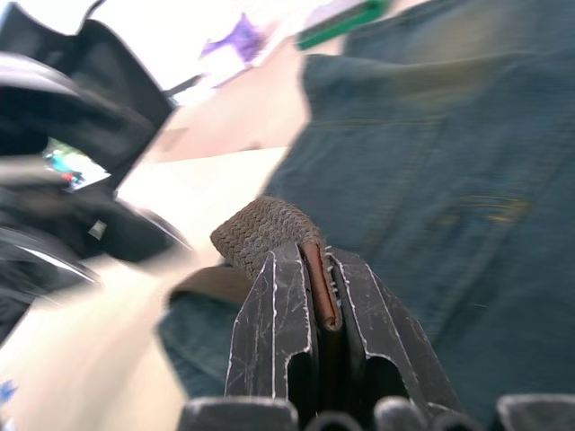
Question: i need the depth for point (x=528, y=210)
A. 0.18m
B. 0.31m
Answer: A. 0.18m

Question: Which sits closer to the camera, point (x=330, y=74) or point (x=85, y=222), in this frame?
A. point (x=330, y=74)
B. point (x=85, y=222)
Answer: B. point (x=85, y=222)

Question: Is the camera more than 0.6m away from point (x=40, y=39)?
A. Yes
B. No
Answer: A. Yes

Question: Point (x=45, y=158) or point (x=262, y=291), farther from camera?
A. point (x=262, y=291)
B. point (x=45, y=158)
Answer: B. point (x=45, y=158)

Question: I want to know how far point (x=520, y=182) is from the camera.
A. 0.50m
B. 0.81m
C. 0.31m
D. 0.19m
Answer: D. 0.19m

Question: How far is point (x=85, y=222) from point (x=528, y=210)?
A. 0.11m
B. 0.22m
Answer: B. 0.22m

